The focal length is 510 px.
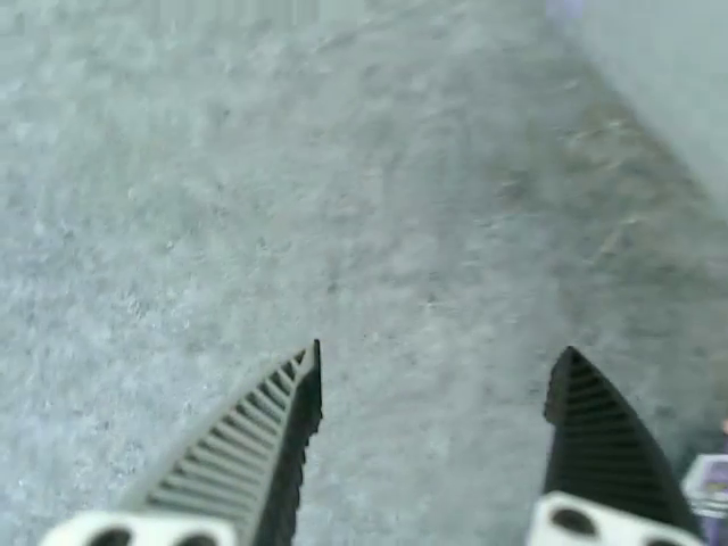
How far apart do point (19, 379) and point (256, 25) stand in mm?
194

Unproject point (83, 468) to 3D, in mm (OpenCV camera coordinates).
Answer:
(-131, 92, 243)

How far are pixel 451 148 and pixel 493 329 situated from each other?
0.078 meters

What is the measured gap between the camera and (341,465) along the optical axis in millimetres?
231

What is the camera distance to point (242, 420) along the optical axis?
0.310 ft

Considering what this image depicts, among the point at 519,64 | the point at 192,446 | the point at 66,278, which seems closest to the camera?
the point at 192,446

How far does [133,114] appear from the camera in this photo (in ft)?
0.738

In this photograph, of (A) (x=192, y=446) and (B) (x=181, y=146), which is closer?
(A) (x=192, y=446)

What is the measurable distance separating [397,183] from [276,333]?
84mm

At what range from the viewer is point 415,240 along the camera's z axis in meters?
0.219

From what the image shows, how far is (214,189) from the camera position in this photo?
225 mm

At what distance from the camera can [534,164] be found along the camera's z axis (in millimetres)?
212

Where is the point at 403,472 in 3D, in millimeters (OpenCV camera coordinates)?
(19, 89, 228)

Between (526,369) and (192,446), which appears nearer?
(192,446)

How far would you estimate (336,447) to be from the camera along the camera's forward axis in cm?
23.0

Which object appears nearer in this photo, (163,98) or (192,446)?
(192,446)

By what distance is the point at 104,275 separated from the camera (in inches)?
9.16

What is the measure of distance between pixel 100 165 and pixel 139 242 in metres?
0.038

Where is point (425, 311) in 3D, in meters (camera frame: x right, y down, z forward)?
(0.028, 0.016, 0.221)

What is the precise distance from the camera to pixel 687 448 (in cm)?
21.7

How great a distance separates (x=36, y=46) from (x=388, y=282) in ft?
0.614

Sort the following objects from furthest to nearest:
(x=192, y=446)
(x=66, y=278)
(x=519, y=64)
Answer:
(x=66, y=278)
(x=519, y=64)
(x=192, y=446)

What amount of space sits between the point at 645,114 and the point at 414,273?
0.367 ft
